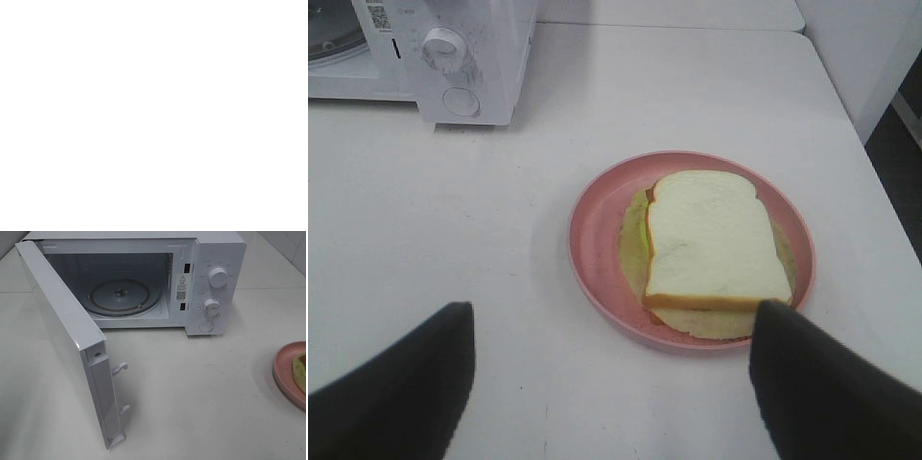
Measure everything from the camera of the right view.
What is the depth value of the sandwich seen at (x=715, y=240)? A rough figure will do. Roughly 38 cm.
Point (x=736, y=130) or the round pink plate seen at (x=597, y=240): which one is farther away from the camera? Point (x=736, y=130).
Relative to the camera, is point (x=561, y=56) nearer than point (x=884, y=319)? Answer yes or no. No.
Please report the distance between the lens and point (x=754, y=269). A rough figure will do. Roughly 36 cm.
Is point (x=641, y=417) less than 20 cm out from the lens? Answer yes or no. No.
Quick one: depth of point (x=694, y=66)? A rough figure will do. Roughly 62 cm.
